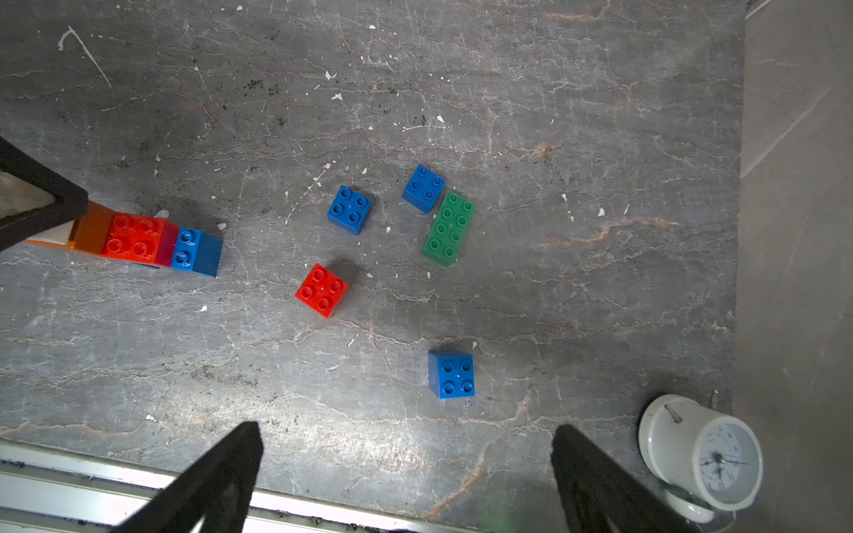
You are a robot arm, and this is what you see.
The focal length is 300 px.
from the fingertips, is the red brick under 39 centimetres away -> yes
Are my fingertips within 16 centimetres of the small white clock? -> no
